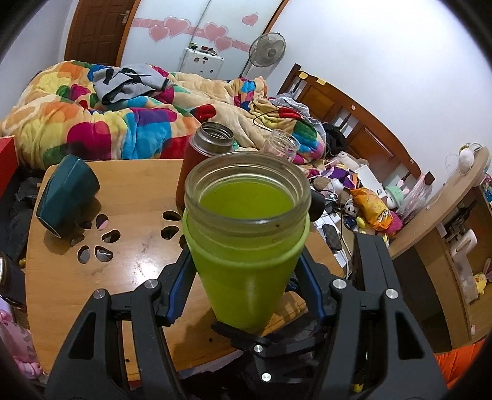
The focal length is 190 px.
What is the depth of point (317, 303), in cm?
6.8
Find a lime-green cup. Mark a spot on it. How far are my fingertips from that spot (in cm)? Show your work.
Where the fingertips would meet: pixel (246, 248), depth ≈ 13.1 cm
Lime-green cup: pixel (246, 262), depth ≈ 7.2 cm
Forward = object depth - fingertip depth = 7.2 - 13.1 = -5.9 cm
Right of the fingertips ≈ 0.0 cm
Down from the fingertips ≈ -1.0 cm
Straight-line distance = sqrt(forward^2 + right^2 + down^2) = sqrt((-5.9)^2 + 0.0^2 + (-1.0)^2) = 6.0 cm
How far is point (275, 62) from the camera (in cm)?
162.6
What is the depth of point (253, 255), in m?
0.071
